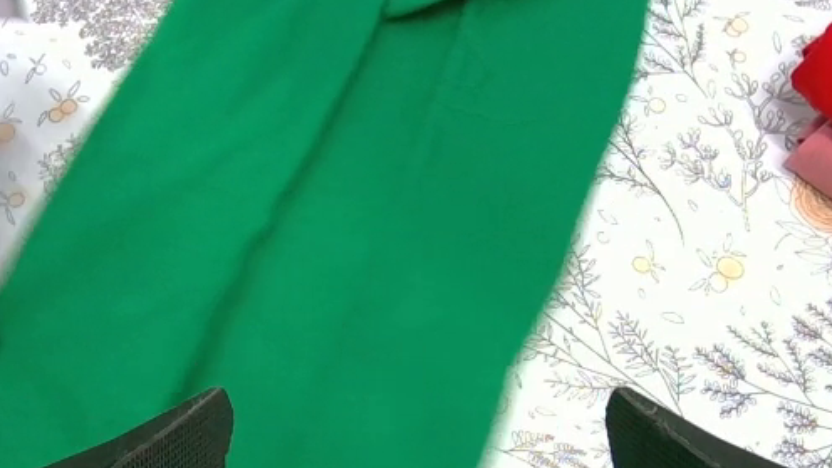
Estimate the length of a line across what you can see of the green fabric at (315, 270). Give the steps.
True span ≈ 24.5 cm
Edges: (68, 176), (517, 348)
Apparent span = √((517 - 68)² + (348 - 176)²) = 481 px
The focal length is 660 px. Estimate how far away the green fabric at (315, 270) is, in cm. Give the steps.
Distance = focal length × true span / apparent span = 660 × 24.5 / 481 = 33.6 cm
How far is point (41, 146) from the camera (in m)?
0.347
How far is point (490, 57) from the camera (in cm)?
34.7
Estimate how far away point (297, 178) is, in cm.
33.1
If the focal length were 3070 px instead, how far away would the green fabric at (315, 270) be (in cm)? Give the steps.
Distance = focal length × true span / apparent span = 3070 × 24.5 / 481 = 156.4 cm
